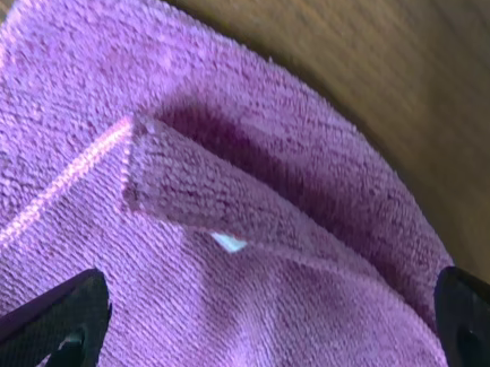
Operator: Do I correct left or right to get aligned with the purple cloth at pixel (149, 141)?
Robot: Left
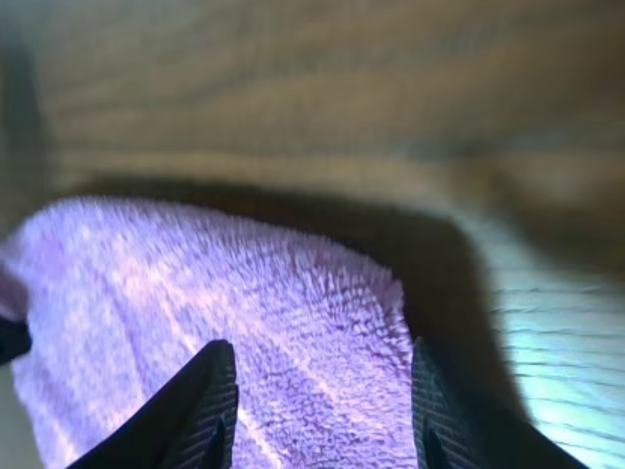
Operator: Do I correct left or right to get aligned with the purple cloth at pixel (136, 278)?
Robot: Left
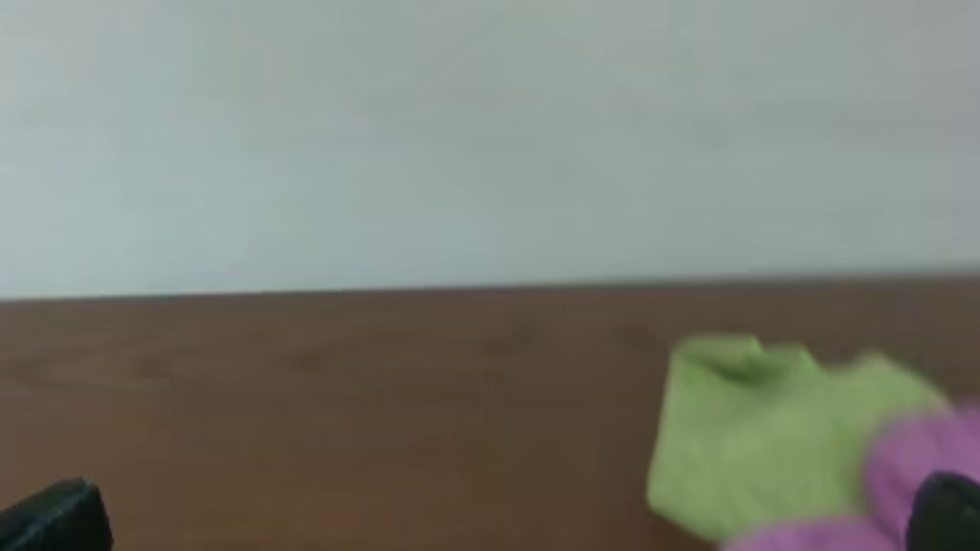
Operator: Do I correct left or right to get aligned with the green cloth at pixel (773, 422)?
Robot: Right
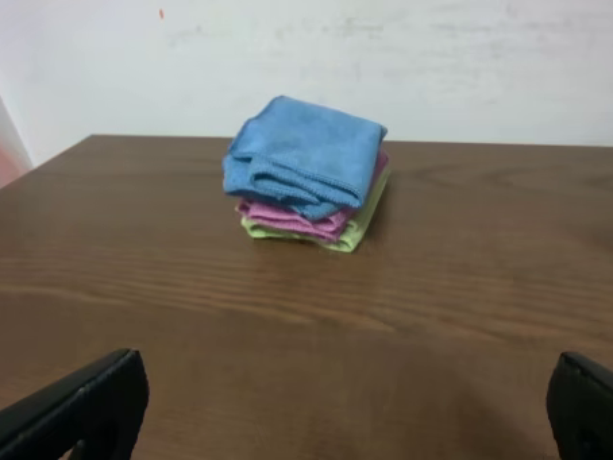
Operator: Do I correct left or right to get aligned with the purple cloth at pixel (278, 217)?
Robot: Left
